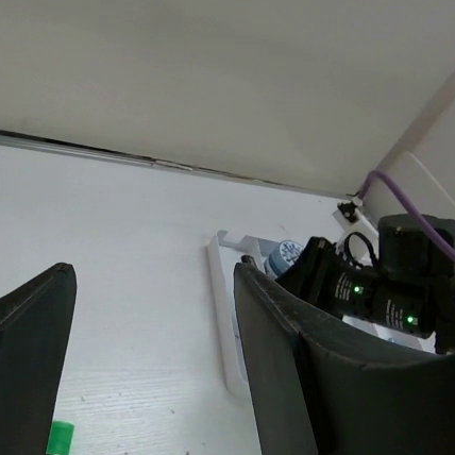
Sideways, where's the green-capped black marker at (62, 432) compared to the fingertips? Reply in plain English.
Measured sideways from the fingers, the position of the green-capped black marker at (62, 432) is 101 millimetres left.
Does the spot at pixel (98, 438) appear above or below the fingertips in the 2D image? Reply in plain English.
In the 2D image, the spot at pixel (98, 438) is below the fingertips.
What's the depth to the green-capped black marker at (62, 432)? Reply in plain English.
The z-distance from the camera to the green-capped black marker at (62, 432) is 410 millimetres.
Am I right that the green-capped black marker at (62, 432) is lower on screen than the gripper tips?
Yes.
